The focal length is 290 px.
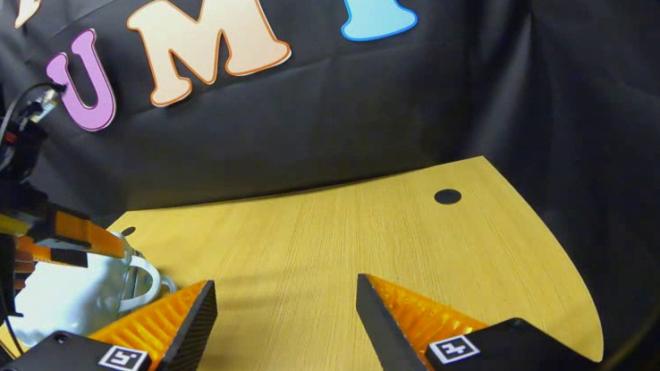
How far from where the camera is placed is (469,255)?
1.392ft

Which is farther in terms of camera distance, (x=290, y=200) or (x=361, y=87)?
(x=290, y=200)

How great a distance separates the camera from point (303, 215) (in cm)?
63.9

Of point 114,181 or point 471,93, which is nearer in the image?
point 471,93

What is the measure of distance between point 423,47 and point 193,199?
751 millimetres

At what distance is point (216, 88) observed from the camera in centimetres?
59.8

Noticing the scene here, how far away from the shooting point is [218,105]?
0.617 meters

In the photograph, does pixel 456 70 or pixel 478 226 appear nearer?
pixel 478 226

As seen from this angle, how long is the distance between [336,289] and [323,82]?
47.4cm

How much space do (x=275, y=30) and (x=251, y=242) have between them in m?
0.531

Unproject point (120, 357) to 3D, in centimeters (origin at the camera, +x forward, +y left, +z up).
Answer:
(5.8, 6.3, -6.6)

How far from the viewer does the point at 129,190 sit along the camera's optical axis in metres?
0.734

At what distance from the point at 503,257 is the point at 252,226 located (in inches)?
20.45

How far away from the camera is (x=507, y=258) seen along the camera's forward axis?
0.388 meters

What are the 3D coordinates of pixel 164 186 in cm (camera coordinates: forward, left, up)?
(72.7, 47.0, -1.0)

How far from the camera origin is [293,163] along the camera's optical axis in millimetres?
697

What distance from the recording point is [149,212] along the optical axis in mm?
769

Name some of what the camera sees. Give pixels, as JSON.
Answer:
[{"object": "suitcase", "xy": [75, 295]}]
